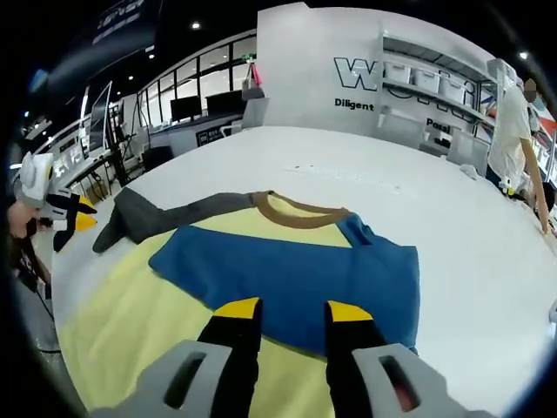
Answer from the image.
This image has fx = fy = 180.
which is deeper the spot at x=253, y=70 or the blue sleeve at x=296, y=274 The spot at x=253, y=70
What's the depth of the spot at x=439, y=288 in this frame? 14.7 cm
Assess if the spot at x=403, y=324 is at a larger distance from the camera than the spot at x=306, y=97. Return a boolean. False
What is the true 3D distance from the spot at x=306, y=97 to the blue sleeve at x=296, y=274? 266.2 cm
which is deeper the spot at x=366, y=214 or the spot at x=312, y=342 The spot at x=366, y=214
